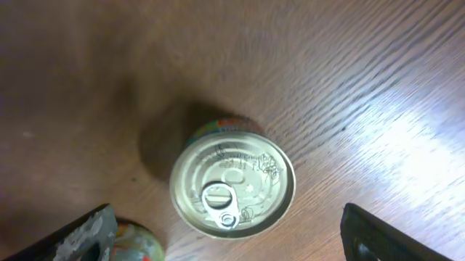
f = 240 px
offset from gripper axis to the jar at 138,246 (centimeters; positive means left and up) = (6.9, -8.1)
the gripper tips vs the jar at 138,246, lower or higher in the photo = higher
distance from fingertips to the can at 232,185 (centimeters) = 4.7
